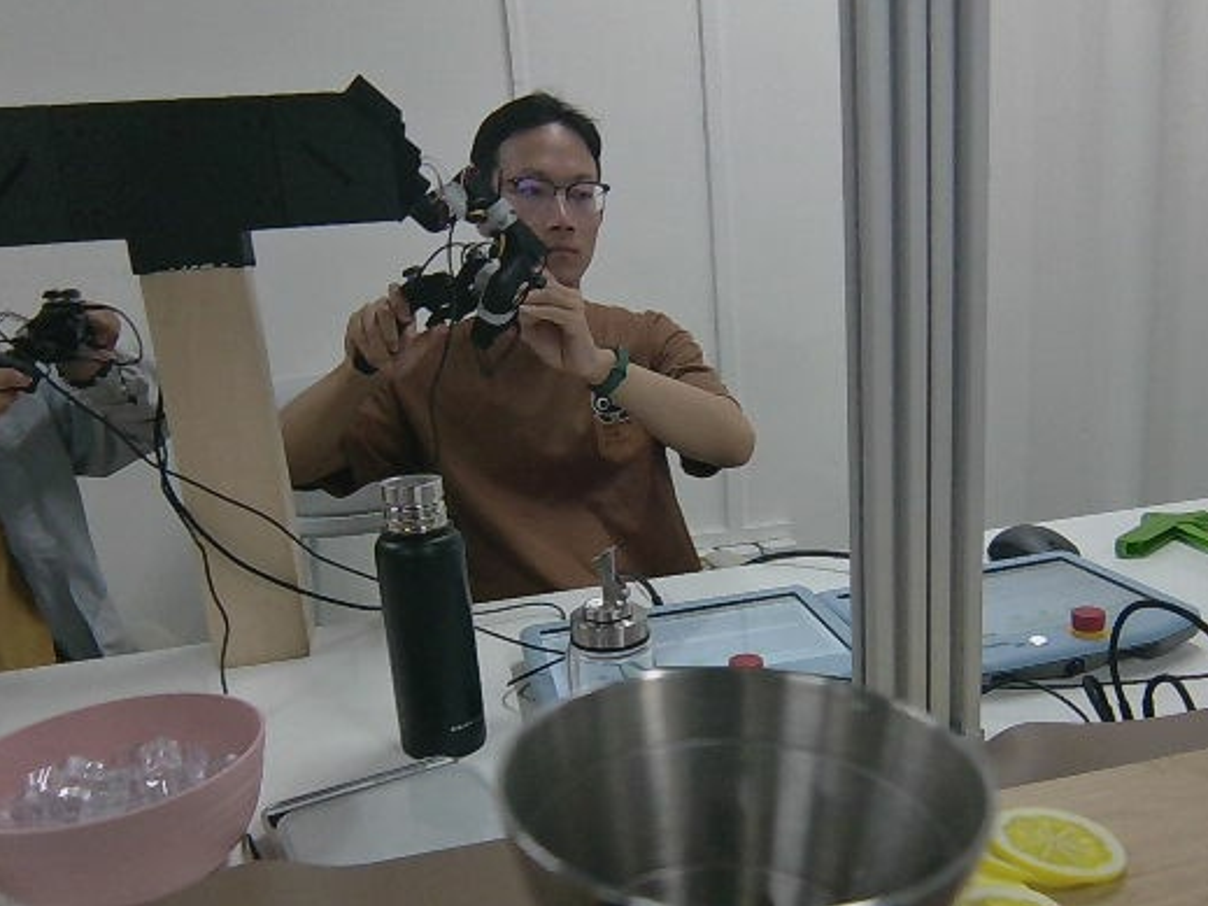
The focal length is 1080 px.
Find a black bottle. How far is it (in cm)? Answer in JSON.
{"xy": [420, 548], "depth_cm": 82.9}
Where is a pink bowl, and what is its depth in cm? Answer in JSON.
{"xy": [150, 851], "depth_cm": 63.8}
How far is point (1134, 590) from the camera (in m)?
1.074
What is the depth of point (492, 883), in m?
0.511
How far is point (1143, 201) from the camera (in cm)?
233.8
